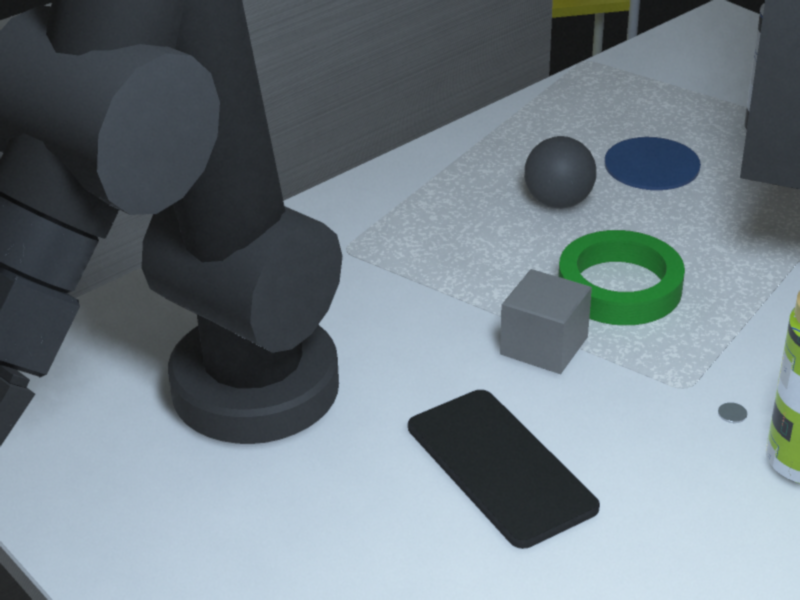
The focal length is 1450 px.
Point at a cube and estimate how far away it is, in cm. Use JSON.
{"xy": [545, 321], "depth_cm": 113.7}
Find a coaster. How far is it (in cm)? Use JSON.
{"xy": [652, 163], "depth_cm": 140.4}
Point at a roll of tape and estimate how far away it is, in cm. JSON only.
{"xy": [632, 253], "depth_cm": 127.3}
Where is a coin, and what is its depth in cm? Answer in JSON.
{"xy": [732, 412], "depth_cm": 112.0}
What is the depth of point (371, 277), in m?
1.273
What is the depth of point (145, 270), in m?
1.073
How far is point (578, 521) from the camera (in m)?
1.027
